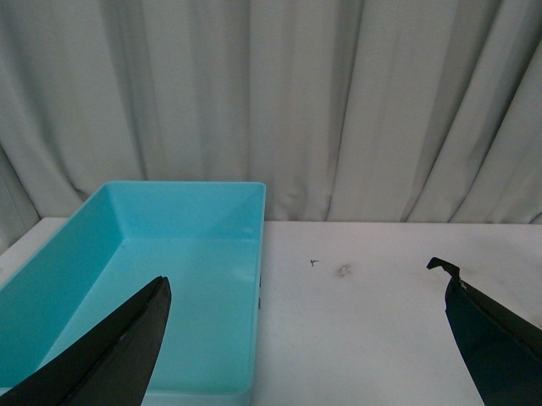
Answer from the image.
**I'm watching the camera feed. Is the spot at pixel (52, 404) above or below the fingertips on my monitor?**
below

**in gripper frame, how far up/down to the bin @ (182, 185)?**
15.1 centimeters down

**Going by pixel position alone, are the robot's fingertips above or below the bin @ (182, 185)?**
below

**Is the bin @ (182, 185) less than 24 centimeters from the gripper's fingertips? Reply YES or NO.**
NO

